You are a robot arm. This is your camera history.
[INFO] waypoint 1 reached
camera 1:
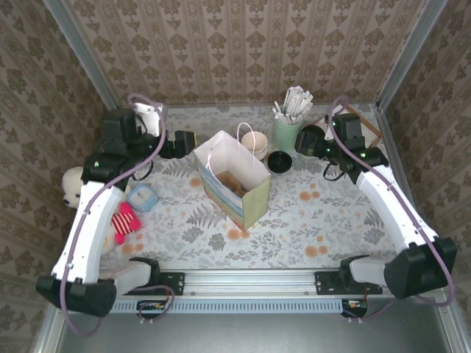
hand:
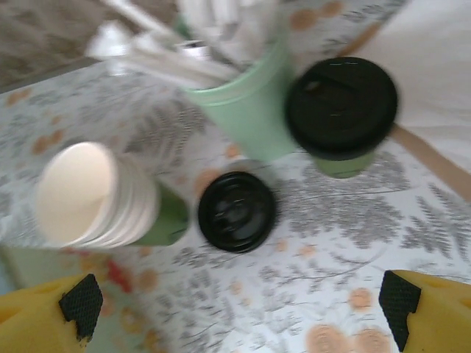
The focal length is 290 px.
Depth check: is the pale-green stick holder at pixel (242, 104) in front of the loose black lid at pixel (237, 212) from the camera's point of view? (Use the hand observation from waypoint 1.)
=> yep
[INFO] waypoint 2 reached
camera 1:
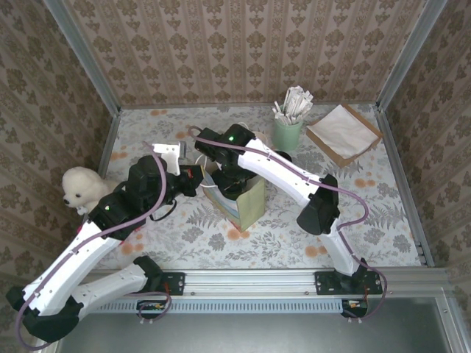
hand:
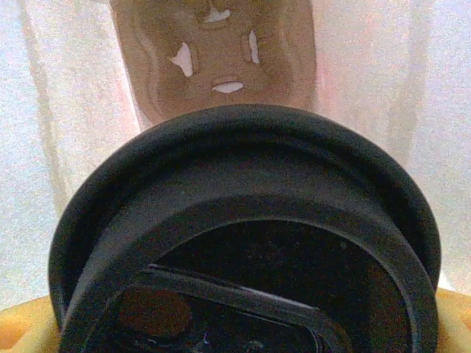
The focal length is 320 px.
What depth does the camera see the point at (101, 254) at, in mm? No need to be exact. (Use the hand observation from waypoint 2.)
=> approx. 57 millimeters
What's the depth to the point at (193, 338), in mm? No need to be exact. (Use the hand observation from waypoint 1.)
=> approx. 321 millimeters
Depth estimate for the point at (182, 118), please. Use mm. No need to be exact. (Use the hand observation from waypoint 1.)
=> approx. 424 millimeters
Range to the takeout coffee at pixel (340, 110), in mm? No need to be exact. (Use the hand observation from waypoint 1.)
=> approx. 213 millimeters
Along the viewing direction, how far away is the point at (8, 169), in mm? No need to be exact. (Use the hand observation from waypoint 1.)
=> approx. 539 millimeters
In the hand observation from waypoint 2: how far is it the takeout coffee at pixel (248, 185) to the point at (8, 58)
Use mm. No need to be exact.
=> approx. 236 millimeters
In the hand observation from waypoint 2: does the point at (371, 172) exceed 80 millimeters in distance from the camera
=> nope
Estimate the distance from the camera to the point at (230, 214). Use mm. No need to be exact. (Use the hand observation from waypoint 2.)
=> approx. 50 millimeters
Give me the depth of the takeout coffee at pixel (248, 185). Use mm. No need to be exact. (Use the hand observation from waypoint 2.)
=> approx. 51 millimeters
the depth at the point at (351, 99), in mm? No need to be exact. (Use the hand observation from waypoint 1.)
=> approx. 212 millimeters
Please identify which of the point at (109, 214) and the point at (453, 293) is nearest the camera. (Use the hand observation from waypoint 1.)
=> the point at (453, 293)
